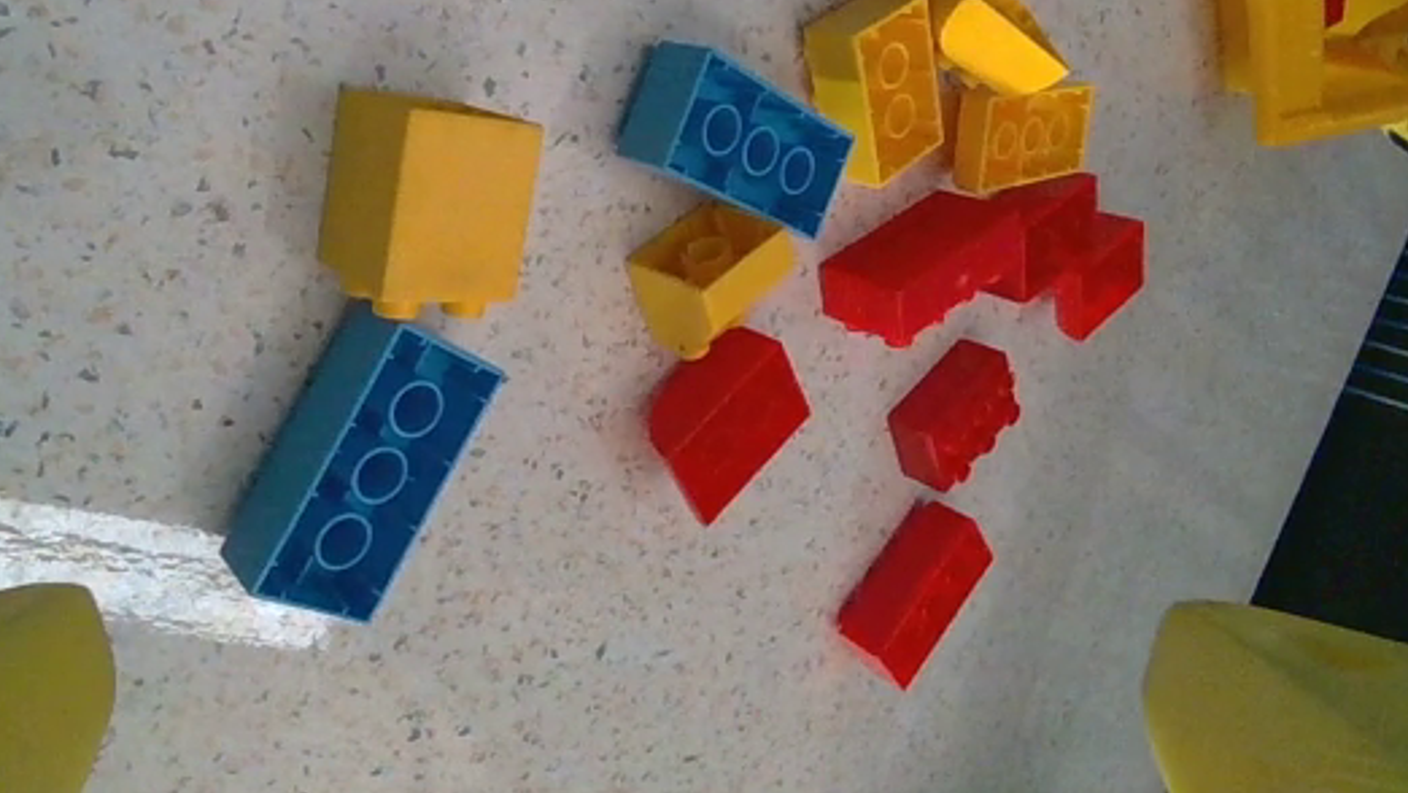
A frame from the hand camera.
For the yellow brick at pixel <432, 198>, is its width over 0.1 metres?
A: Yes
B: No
B
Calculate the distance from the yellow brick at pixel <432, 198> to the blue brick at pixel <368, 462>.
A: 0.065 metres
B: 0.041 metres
A
